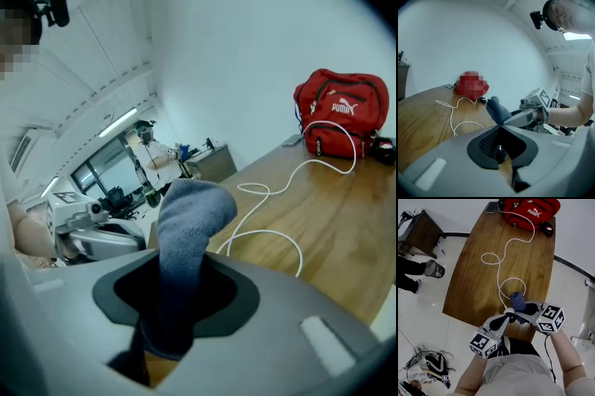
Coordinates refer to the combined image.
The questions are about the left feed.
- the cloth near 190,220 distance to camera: 9 centimetres
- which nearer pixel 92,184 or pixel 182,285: Pixel 182,285
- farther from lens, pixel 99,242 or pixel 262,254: Pixel 262,254
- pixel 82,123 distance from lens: 174 centimetres
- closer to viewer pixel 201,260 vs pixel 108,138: Pixel 201,260
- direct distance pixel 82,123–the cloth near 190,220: 377 centimetres
